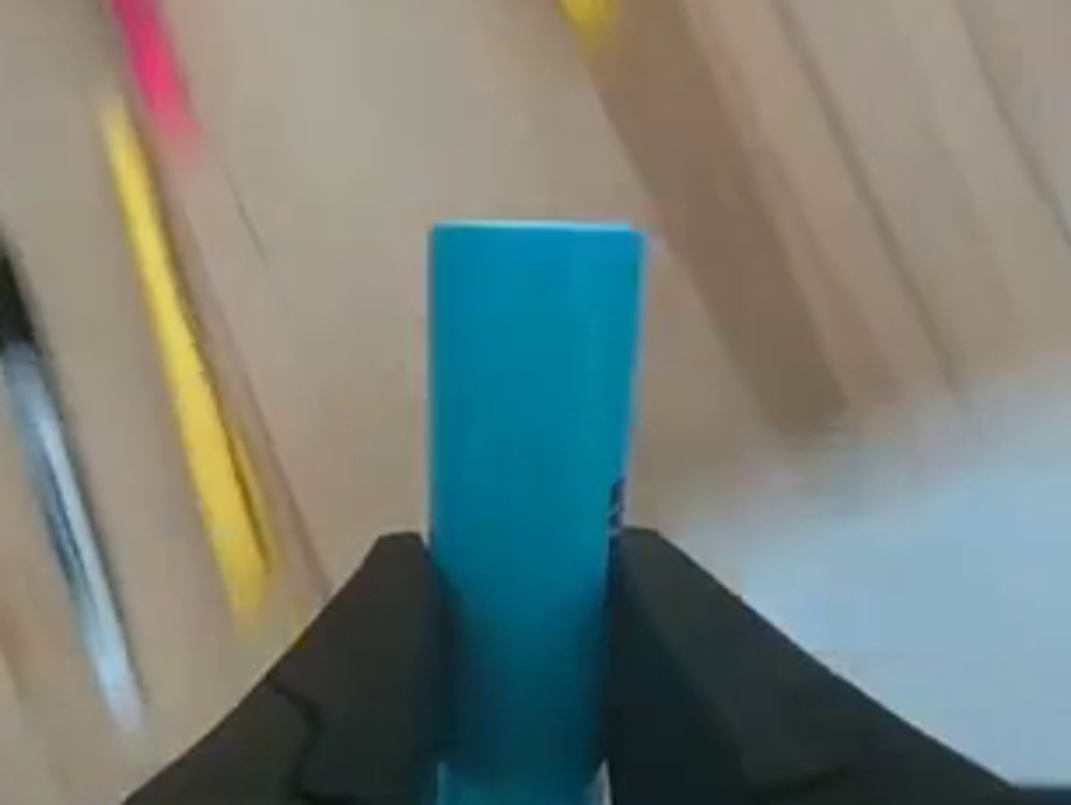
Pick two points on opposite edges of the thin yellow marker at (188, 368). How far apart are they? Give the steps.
Physical size ≈ 14.1 cm
Endpoints: (107, 99), (261, 608)
Size in the image = sqrt((261 - 107)^2 + (608 - 99)^2) = 532 px
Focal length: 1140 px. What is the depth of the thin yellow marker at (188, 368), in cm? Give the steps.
Depth = focal length * physical size / size in the image = 1140 * 14.1 / 532 = 30.2 cm
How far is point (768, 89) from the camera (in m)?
0.281
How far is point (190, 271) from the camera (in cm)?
30.0
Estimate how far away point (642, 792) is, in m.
0.083
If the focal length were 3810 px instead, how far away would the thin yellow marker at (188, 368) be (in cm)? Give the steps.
Depth = focal length * physical size / size in the image = 3810 * 14.1 / 532 = 101.0 cm
